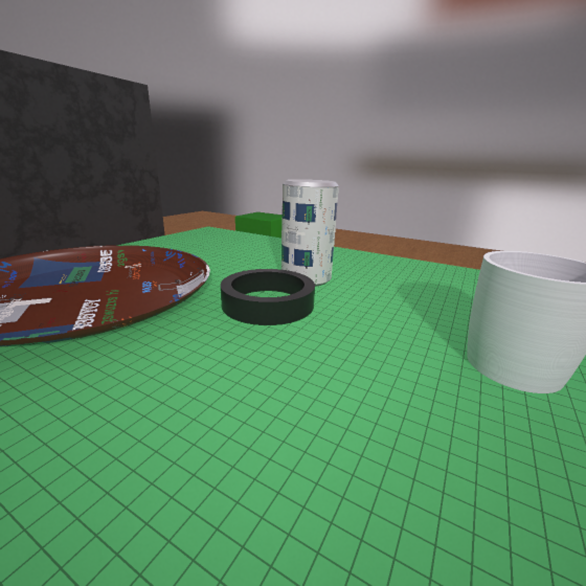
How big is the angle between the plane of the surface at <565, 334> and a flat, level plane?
88°.

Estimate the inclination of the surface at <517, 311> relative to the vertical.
1°.

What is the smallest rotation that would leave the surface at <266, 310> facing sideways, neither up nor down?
0°.

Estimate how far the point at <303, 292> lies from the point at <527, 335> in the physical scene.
181 mm.

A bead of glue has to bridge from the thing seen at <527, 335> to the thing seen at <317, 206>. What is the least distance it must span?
173 mm.

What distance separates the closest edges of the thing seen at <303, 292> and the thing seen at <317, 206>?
13 mm.

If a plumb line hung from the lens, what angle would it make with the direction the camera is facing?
68°.

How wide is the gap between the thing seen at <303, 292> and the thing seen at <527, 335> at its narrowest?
139 mm.

